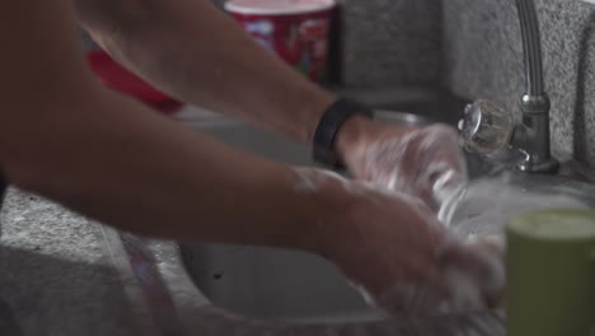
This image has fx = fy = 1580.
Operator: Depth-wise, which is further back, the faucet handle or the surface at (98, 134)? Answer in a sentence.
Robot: My answer is the faucet handle.
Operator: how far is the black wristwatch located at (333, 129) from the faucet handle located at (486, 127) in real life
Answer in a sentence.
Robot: My estimate is 0.15 meters.
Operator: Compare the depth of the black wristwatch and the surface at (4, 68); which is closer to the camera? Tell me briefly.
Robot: Looks like the surface at (4, 68).
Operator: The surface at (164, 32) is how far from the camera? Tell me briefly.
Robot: Roughly 1.51 meters from the viewpoint.
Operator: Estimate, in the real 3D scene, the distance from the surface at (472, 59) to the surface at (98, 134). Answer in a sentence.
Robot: It comes to 0.79 meters.
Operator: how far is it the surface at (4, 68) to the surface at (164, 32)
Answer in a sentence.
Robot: It's about 0.41 meters.
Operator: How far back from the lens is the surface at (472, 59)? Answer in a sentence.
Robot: The camera is 1.84 meters from the surface at (472, 59).
